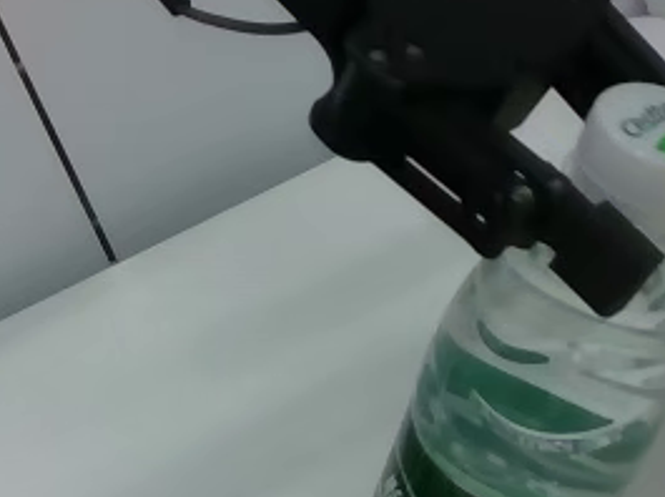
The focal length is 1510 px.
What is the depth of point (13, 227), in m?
0.871
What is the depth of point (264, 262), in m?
0.779
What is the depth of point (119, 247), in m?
0.900
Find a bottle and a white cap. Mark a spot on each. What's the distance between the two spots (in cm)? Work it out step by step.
Bottle: pixel (540, 402), depth ≈ 36.3 cm
White cap: pixel (653, 156), depth ≈ 33.6 cm
Gap in the image plane ≈ 5.9 cm
Depth gap = 36.3 - 33.6 = 2.7 cm
Total distance = √(gap in the image plane² + depth gap²) = √(5.9² + 2.7²) = 6.5 cm
